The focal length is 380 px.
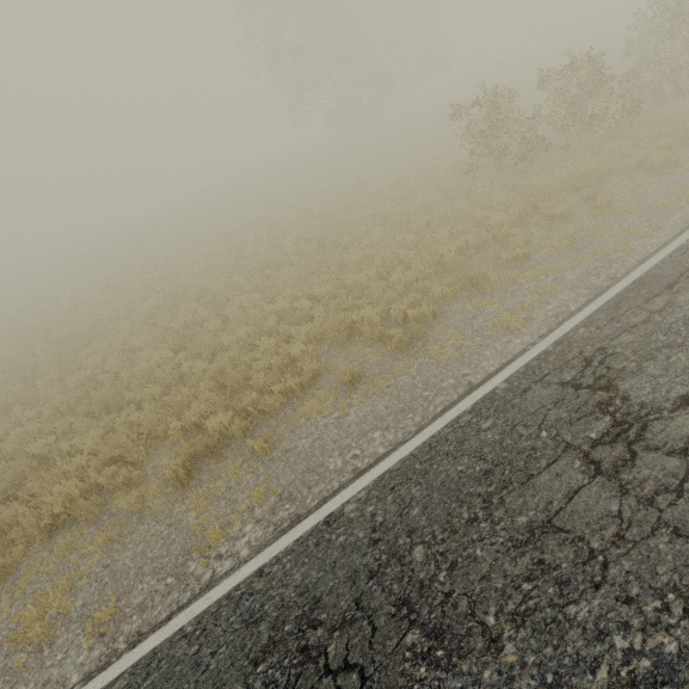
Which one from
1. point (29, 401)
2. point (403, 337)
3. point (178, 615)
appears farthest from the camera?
point (29, 401)

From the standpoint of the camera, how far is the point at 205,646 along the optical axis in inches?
163

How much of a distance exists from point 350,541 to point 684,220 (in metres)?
8.69

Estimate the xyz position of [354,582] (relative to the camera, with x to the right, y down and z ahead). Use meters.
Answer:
(0.10, 2.49, 4.11)

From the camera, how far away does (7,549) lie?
22.2 ft

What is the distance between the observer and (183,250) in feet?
69.1

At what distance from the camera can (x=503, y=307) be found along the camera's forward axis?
709 cm

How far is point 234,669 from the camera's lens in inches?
152

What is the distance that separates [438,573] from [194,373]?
23.8 feet

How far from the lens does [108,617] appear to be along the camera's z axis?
16.2ft

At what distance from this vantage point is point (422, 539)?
4.21m

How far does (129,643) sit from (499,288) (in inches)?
318

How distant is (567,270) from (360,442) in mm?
5372

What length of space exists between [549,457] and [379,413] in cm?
254

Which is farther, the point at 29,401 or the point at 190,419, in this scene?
the point at 29,401

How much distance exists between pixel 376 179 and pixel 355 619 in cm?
1793

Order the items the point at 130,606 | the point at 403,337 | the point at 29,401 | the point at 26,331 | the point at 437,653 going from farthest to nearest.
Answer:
the point at 26,331 → the point at 29,401 → the point at 403,337 → the point at 130,606 → the point at 437,653

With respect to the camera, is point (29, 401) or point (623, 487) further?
point (29, 401)

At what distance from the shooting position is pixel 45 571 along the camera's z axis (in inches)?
232

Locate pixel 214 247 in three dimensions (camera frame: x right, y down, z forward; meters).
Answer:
(-6.50, -4.85, 18.88)

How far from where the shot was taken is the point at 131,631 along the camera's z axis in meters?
4.71

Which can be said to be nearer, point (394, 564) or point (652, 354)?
point (394, 564)
